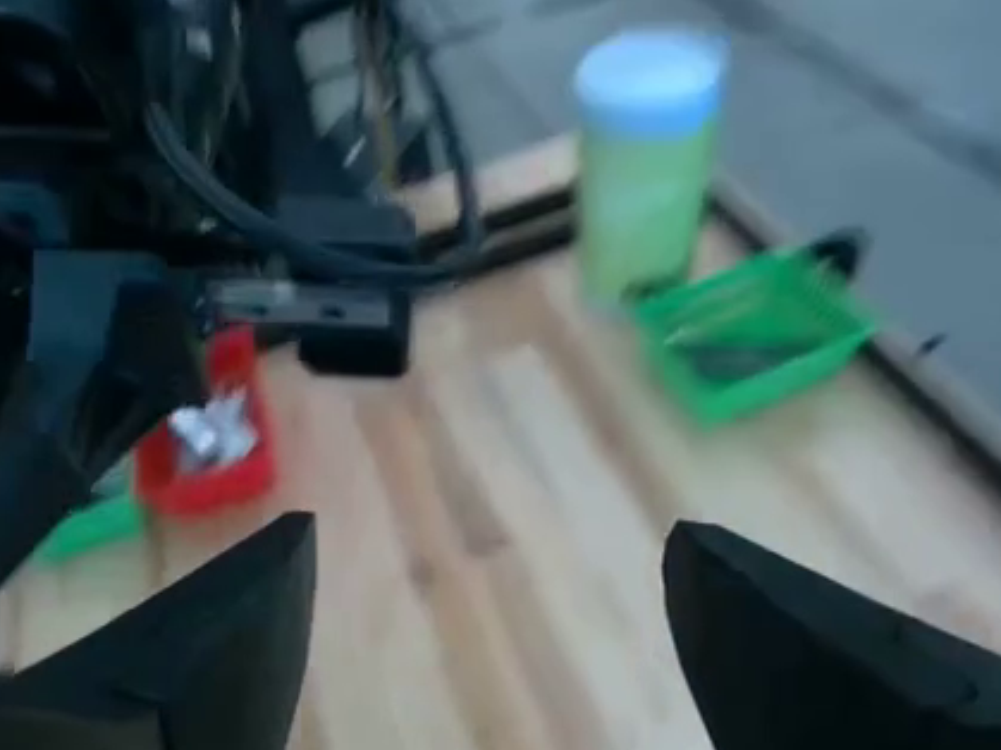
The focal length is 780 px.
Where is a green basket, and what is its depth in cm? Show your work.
Location: (758, 328)
Endpoints: (657, 371), (849, 297)
Size in pixels = √((849 - 657)² + (371 - 297)²) = 206 px
Physical size ≈ 16.0 cm
Distance from the camera = focal length × physical size / size in pixels = 780 × 16.0 / 206 = 60.6 cm
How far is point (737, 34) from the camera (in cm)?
268.1
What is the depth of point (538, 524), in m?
0.582
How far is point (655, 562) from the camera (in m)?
0.546
